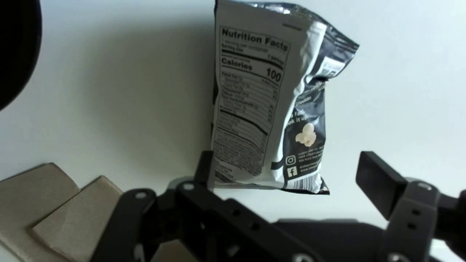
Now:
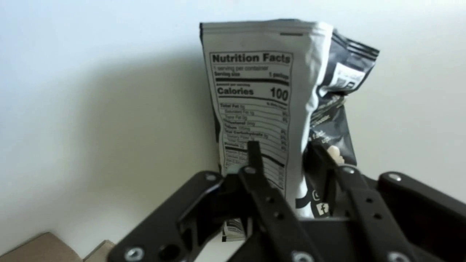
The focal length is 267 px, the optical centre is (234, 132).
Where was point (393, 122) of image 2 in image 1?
[364, 110]
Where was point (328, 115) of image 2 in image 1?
[310, 97]
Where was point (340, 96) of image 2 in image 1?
[322, 82]
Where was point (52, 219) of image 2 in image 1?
[57, 151]
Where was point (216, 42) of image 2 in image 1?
[227, 18]
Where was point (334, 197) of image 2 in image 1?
on the gripper
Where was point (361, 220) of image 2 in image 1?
on the gripper
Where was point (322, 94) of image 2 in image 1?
[308, 80]
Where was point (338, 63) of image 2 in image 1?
[325, 57]
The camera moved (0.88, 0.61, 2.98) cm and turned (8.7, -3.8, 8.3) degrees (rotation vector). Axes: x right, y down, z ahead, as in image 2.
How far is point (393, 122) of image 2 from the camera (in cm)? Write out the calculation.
Same point in image 1: (364, 110)
Lens distortion: small
With the camera's turn undone = (364, 110) rotated by (-8.7, 3.8, -8.3) degrees = (384, 130)
Parallax in x = 384 - 393 = -9 px, too small to triangulate
Depth ~ 23.5 cm
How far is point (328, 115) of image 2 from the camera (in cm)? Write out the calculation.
Same point in image 1: (310, 97)
Lens distortion: small
With the camera's turn undone = (310, 97) rotated by (-8.7, 3.8, -8.3) degrees = (325, 125)
Parallax in y = 125 - 115 = 10 px
Pixels from centre = 125 - 132 = -7 px
Depth = (focal length * move down - pixels from centre * move ahead) / parallax = (267 * 0.61 - (-7) * 2.98) / 10 = (162.87 - (-20.86)) / 10 = 183.73 / 10 = 18.4 cm
